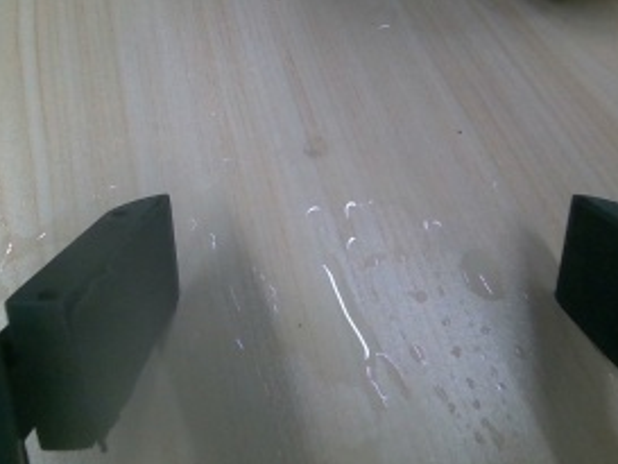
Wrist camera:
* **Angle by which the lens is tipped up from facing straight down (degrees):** 25
